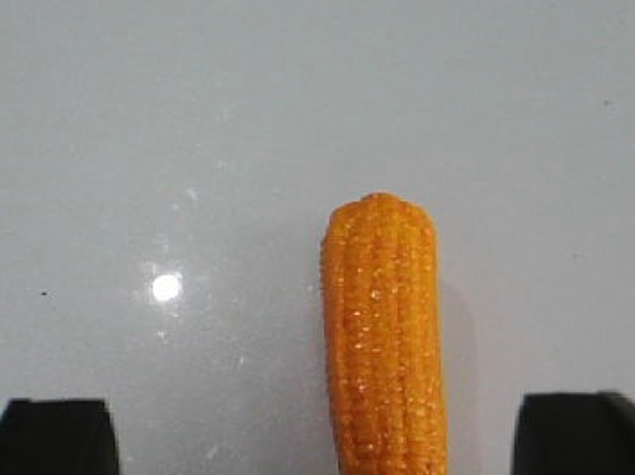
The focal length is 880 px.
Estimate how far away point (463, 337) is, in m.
0.36
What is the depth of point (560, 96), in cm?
42.2
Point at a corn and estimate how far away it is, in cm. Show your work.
Position in the image: (378, 254)
Edge pixels: (329, 382), (441, 375)
Size in the image = √((441 − 329)² + (382 − 375)²) = 112 px
Physical size ≈ 4.0 cm
Distance from the camera = focal length × physical size / size in the image = 880 × 4.0 / 112 = 31.4 cm
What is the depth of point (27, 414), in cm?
10.8
